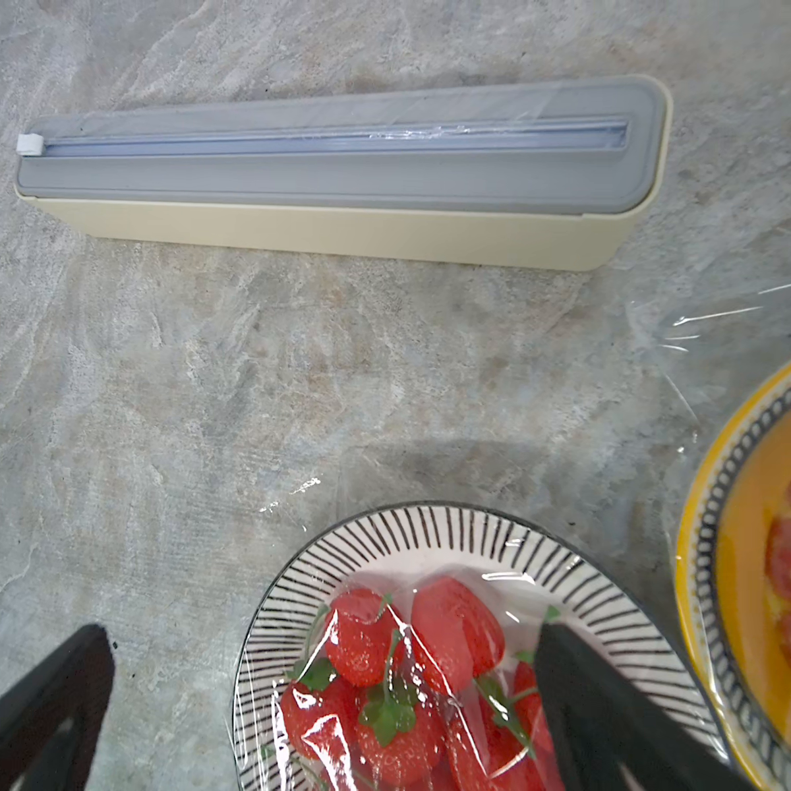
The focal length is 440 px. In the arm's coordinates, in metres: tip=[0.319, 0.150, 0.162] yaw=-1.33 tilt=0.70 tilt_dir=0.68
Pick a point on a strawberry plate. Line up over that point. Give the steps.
Strawberry plate: at (384, 541)
Spot straight below the gripper: (427, 550)
Offset right in the image: about -0.020 m
Offset up in the image: about 0.004 m
Image right, in the arm's axes = (cos(yaw), sin(yaw)) = (cos(-1.33), sin(-1.33)) = (0.238, -0.971)
Image up, in the arm's axes = (-sin(yaw), cos(yaw)) = (0.971, 0.238)
Move = offset right * image right + offset up * image up = -0.020 * (0.238, -0.971) + 0.004 * (0.971, 0.238) = (-0.001, 0.020) m
Target = tip + move = (0.319, 0.150) + (-0.001, 0.020) = (0.318, 0.170) m
Length of the move = sqrt((-0.001)^2 + 0.020^2) = 0.02002 m
Lined up to begin with (within 0.02 m)? 0.02002 >= 0.02, so no
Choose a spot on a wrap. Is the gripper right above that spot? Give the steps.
Wrap: at (417, 658)
Spot straight below the gripper: (427, 550)
Offset right in the image: about -0.003 m
Offset up in the image: about -0.041 m
Image right, in the arm's axes = (cos(yaw), sin(yaw)) = (cos(-1.33), sin(-1.33)) = (0.238, -0.971)
Image up, in the arm's axes = (-sin(yaw), cos(yaw)) = (0.971, 0.238)
Move = offset right * image right + offset up * image up = -0.003 * (0.238, -0.971) + (-0.041) * (0.971, 0.238) = (-0.041, -0.007) m
Target = tip + move = (0.319, 0.150) + (-0.041, -0.007) = (0.278, 0.143) m
Length of the move = sqrt((-0.041)^2 + (-0.007)^2) = 0.042 m
Lined up (within 0.02 m)? 0.042 >= 0.02, so no
